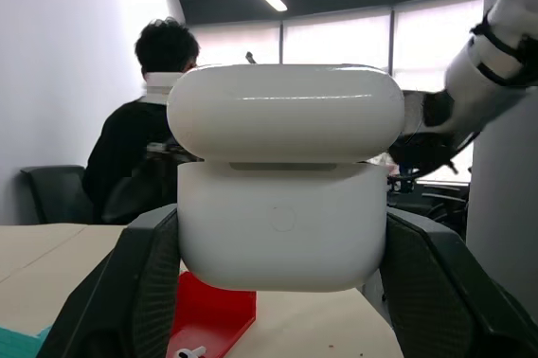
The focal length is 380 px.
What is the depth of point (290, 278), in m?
0.086
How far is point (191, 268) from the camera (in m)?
0.092
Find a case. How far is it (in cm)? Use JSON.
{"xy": [282, 177], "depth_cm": 8.6}
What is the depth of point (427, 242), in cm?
7.4
